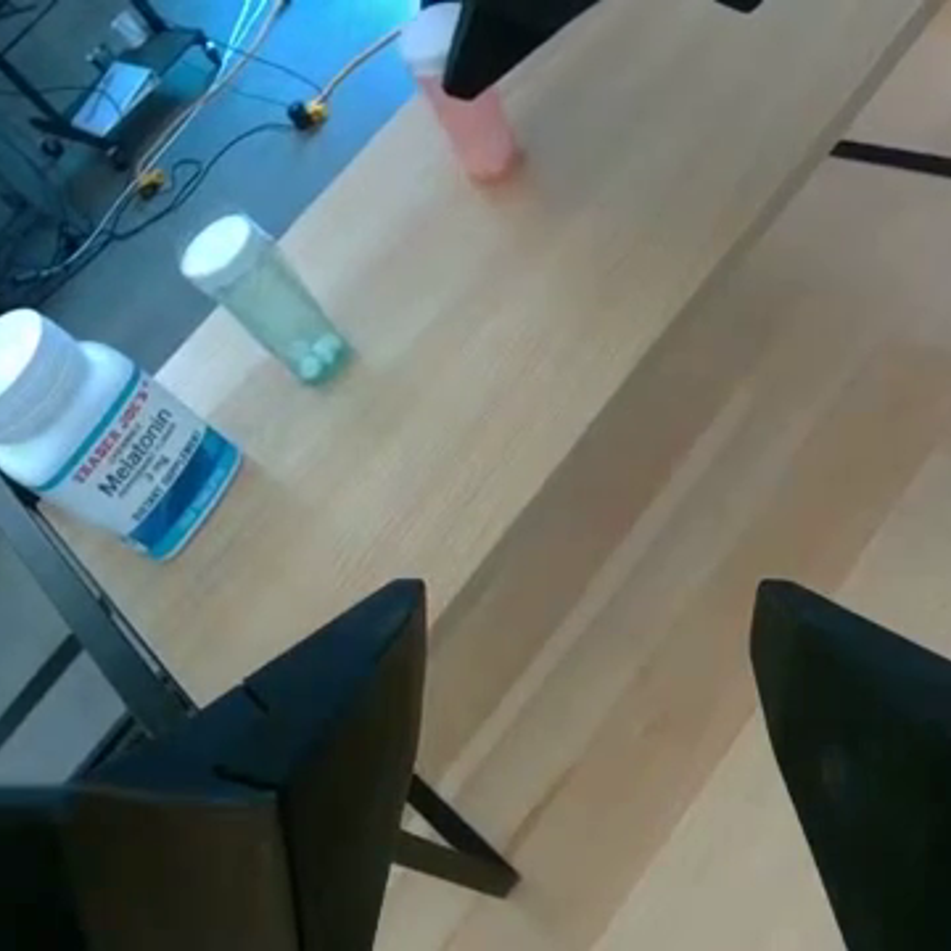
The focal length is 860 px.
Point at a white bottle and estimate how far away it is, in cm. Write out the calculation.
Position in the image: (83, 437)
Endpoints: (47, 495), (128, 359)
Apparent size = √((128 − 47)² + (495 − 359)²) = 158 px
Actual size ≈ 4.9 cm
Distance = focal length × actual size ÷ apparent size = 860 × 4.9 ÷ 158 = 26.7 cm
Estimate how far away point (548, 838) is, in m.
0.346
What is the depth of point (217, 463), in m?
0.300
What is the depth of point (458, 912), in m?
0.346
